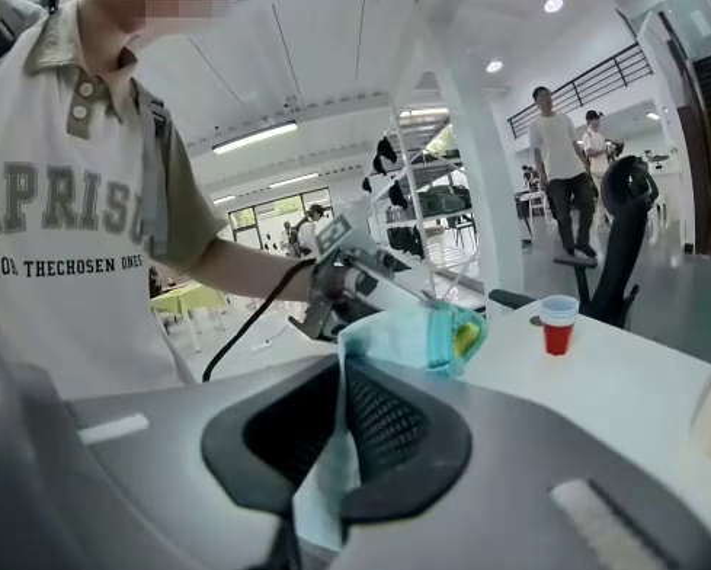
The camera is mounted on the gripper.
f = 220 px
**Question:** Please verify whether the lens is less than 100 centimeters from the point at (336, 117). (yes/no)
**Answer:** no

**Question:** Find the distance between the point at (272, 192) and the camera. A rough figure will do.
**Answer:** I'd say 425 centimeters.

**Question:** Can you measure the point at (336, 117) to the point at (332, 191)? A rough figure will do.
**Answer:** They're about 180 centimeters apart.

